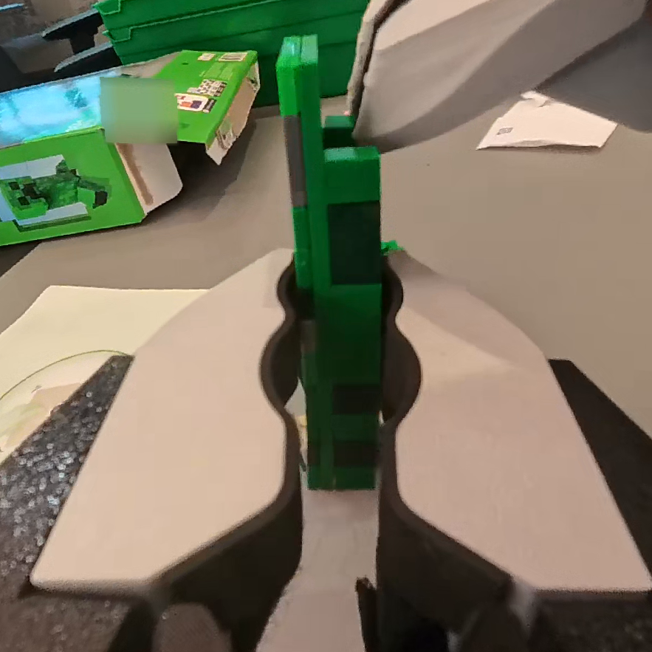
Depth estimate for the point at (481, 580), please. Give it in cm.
Around 6.6 centimetres.
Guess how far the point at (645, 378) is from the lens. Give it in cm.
Around 23.4 centimetres.
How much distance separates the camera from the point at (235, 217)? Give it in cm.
Around 42.7 centimetres.
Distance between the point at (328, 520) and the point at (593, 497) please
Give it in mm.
Around 154 millimetres.
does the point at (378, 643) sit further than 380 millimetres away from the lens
No.
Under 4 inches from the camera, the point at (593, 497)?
Yes.
